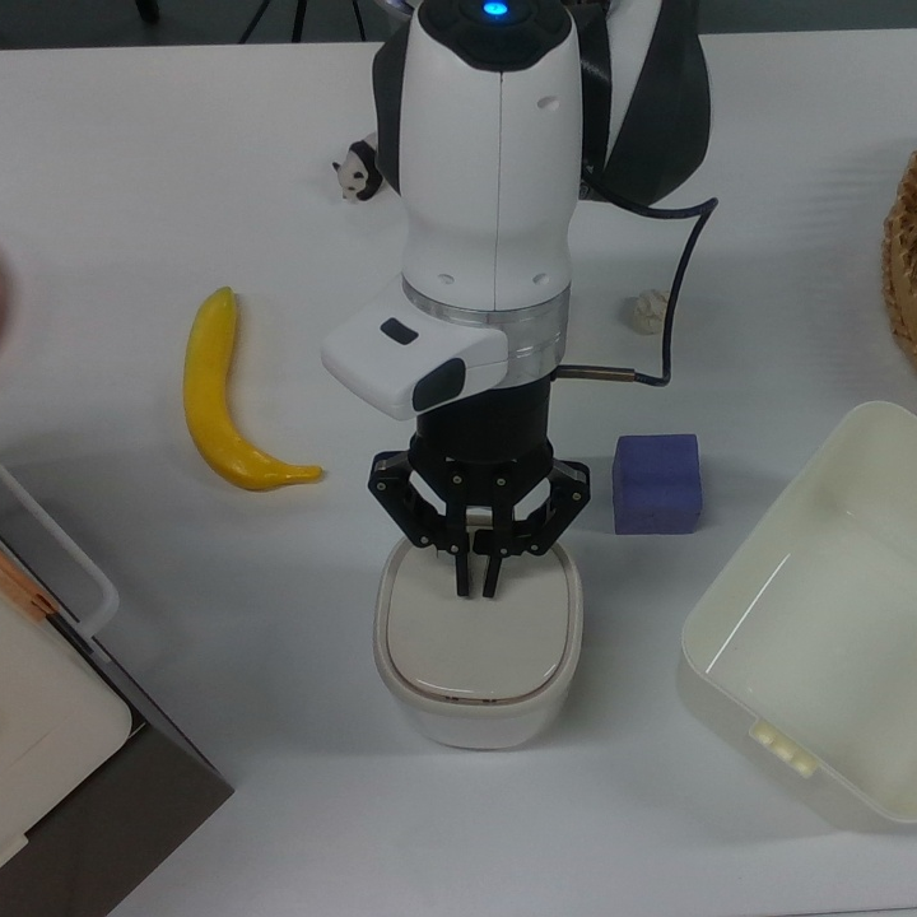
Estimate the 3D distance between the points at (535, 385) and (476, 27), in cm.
18.9
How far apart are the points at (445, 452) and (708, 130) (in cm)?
22.5
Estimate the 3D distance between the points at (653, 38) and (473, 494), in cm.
27.0
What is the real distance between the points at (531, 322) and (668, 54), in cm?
16.0
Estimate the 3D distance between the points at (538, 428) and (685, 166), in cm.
16.4
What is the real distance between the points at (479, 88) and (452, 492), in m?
0.244
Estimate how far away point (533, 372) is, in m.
0.584
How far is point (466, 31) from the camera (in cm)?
49.0
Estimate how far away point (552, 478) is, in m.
0.665
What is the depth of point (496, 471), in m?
0.653
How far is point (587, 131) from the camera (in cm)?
58.8
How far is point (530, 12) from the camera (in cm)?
50.4
